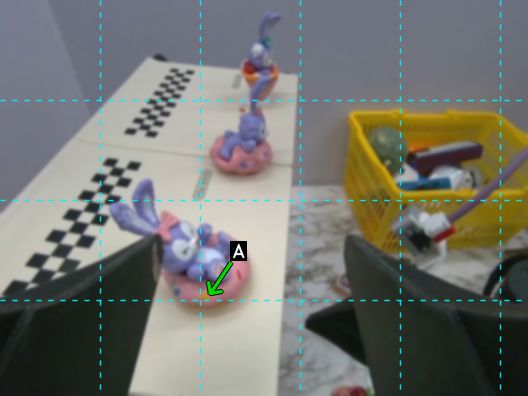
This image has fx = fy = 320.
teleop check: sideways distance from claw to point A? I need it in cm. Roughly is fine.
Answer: left: 3
